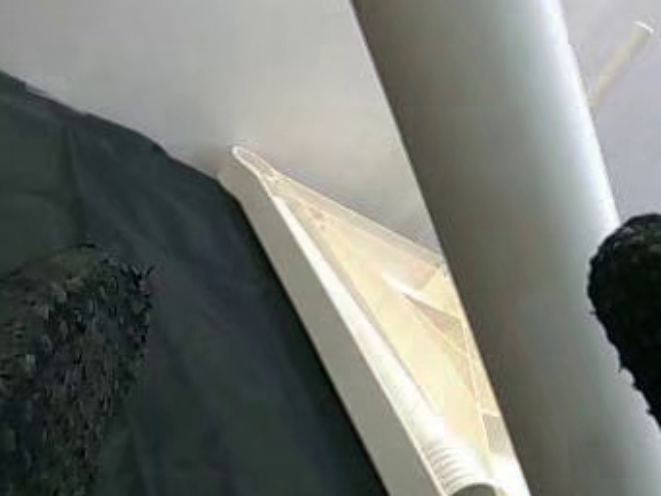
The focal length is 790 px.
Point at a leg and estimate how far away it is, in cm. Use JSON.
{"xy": [475, 121], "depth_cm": 12.6}
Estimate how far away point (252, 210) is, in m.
0.73
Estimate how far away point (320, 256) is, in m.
0.69
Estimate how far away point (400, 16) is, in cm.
12.3
